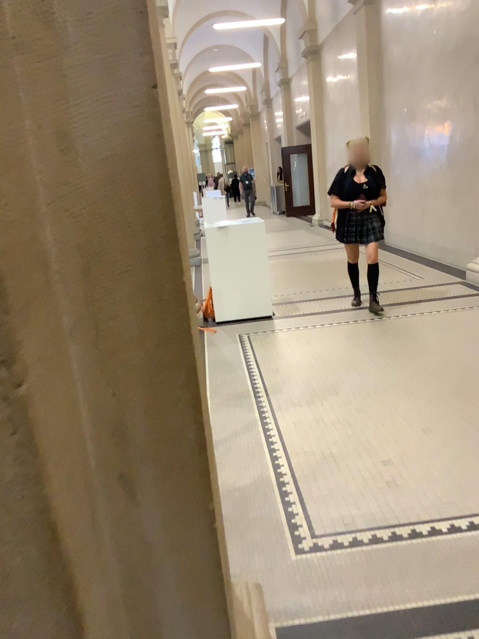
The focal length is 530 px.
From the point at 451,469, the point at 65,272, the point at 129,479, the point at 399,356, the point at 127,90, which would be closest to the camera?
the point at 127,90

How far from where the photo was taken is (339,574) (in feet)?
6.40

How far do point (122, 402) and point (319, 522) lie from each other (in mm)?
1663

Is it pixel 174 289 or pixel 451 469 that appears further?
pixel 451 469

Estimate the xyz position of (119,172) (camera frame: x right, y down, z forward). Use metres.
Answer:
(-0.17, -0.21, 0.76)

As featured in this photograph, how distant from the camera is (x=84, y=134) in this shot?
745 mm

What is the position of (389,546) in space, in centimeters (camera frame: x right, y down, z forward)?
(58, 90, 207)

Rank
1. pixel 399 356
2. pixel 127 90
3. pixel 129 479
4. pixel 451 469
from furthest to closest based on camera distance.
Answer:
pixel 399 356 → pixel 451 469 → pixel 129 479 → pixel 127 90

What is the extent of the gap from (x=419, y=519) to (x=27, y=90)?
84.0 inches

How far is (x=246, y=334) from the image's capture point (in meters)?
4.94

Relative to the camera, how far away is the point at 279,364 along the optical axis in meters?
4.13

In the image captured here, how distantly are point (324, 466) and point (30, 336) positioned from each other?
2.23 meters

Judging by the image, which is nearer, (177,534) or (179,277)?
(179,277)

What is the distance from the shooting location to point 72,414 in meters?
0.79

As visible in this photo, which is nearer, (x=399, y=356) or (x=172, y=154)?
(x=172, y=154)

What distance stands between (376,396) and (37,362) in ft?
9.74

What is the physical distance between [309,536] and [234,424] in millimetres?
1115

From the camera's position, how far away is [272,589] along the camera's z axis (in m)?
1.90

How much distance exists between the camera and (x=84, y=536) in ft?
2.50

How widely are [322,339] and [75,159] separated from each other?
13.1ft

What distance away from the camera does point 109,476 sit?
881 mm

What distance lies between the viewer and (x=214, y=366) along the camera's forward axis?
4.18 metres

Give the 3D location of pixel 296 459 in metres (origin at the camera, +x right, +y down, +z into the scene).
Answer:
(0.29, 0.73, 2.74)
